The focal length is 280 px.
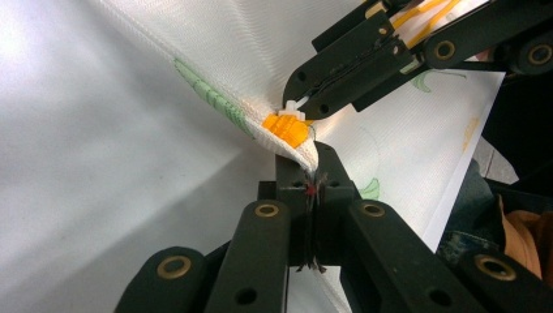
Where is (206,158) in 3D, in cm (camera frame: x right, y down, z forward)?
(-2.9, 0.1, 11.7)

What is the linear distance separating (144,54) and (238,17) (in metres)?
0.052

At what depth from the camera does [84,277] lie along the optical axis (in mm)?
84

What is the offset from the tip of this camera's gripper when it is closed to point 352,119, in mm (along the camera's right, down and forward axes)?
(35, -29, 52)

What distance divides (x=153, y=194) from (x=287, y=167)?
1.99 inches

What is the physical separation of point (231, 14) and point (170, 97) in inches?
2.15

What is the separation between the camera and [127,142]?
10.3 centimetres

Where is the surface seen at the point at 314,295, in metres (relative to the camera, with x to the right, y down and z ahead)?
(0.014, 0.051, 0.104)

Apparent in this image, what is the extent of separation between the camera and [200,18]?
0.115m

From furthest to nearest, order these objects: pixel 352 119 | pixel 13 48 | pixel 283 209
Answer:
pixel 352 119 → pixel 13 48 → pixel 283 209

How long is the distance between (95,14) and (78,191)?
2.38 inches

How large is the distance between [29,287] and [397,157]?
174 mm

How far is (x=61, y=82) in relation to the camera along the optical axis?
0.325ft

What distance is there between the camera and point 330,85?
8.5 centimetres

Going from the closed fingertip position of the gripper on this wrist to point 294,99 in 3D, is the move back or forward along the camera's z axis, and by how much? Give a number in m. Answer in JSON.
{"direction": "back", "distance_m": 0.023}

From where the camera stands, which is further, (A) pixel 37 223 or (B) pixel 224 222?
(B) pixel 224 222

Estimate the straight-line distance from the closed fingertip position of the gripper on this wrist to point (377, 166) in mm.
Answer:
70

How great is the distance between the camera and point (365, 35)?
89 mm

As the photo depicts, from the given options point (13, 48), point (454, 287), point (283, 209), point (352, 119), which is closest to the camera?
point (454, 287)

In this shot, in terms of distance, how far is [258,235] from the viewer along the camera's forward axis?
0.203 feet

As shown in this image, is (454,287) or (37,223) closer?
(454,287)

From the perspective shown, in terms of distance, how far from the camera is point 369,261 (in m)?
0.057

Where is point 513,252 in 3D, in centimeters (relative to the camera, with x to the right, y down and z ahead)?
(20.4, 8.2, 24.2)

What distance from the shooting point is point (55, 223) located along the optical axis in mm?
85

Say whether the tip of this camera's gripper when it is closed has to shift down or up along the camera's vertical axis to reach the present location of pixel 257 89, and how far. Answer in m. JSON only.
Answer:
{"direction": "up", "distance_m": 0.039}

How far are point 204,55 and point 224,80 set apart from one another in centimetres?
1.3
